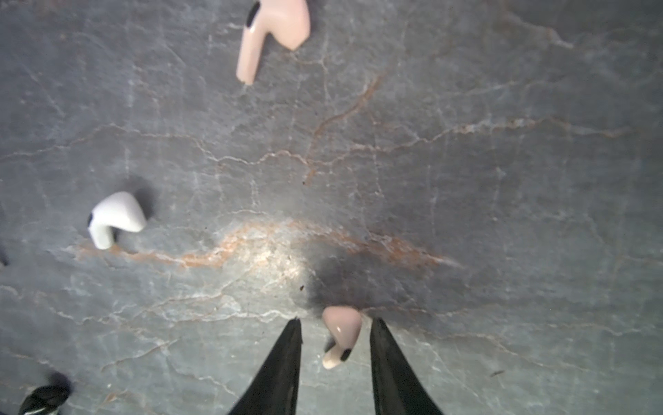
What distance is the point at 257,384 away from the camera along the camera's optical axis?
64 millimetres

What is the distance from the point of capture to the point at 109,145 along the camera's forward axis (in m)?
0.099

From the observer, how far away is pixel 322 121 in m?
0.088

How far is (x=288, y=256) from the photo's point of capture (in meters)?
0.101

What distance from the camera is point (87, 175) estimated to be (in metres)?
0.103

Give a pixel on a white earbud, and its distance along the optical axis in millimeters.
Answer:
(115, 219), 93 millimeters

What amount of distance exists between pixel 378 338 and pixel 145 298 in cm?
11.4

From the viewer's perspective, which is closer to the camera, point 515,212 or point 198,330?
point 515,212

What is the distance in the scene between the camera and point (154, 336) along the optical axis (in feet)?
0.390

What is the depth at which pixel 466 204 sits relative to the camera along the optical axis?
0.293ft

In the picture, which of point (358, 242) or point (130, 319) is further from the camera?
point (130, 319)

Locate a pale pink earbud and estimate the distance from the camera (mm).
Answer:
[343,330], 97 mm

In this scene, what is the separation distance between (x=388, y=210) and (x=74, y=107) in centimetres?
13.7

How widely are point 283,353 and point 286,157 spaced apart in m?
0.064

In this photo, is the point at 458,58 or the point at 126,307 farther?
the point at 126,307

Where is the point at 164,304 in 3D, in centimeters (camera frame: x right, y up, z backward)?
(-8.4, -4.8, -11.4)

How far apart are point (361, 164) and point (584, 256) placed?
92 millimetres

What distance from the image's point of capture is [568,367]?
0.099m

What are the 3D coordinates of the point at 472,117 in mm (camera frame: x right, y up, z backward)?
(49, 27, -83)
